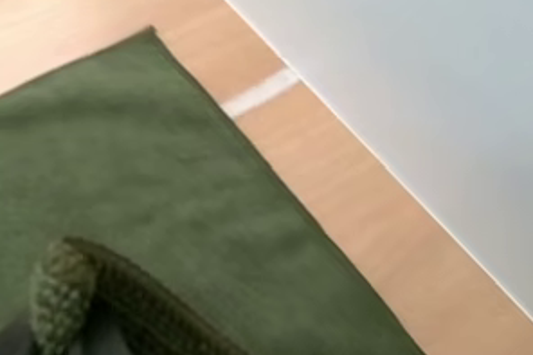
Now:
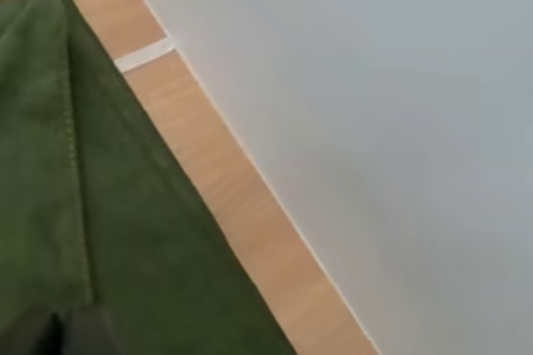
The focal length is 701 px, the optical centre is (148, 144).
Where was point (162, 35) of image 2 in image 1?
[282, 65]
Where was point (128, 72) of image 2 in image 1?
[241, 116]
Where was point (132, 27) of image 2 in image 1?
[243, 63]
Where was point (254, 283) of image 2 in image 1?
out of view
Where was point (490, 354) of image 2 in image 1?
out of view
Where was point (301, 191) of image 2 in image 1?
[504, 238]
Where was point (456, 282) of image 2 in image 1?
out of view
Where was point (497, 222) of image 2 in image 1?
out of view
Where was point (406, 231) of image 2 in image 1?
out of view
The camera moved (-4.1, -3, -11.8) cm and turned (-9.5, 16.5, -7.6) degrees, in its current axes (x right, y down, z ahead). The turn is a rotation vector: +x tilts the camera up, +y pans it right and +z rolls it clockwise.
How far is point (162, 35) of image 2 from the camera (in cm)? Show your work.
In image 1: (282, 65)
Lens distortion: small
Without the rotation = (282, 65) rotated by (9.5, -16.5, 7.6) degrees = (97, -49)
Shift in y = -49 - 35 = -84 px
Pixels from centre = -49 - 144 = -193 px
Depth = (focal length * move down - pixels from centre * move ahead) / shift = (701 * (-3) - (-193) * (-11.8)) / (-84) = (-2103 - 2277.4) / (-84) = -4380.4 / (-84) = 52.1 cm
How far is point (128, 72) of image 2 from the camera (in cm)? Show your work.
In image 1: (241, 116)
Lens distortion: small
Without the rotation = (241, 116) rotated by (9.5, -16.5, 7.6) degrees = (49, -4)
Shift in x = 49 - 128 = -79 px
Pixels from centre = 49 - 148 = -99 px
Depth = (focal length * move right - pixels from centre * move ahead) / shift = (701 * (-4.1) - (-99) * (-11.8)) / (-79) = (-2874.1 - 1168.2) / (-79) = -4042.3 / (-79) = 51.2 cm
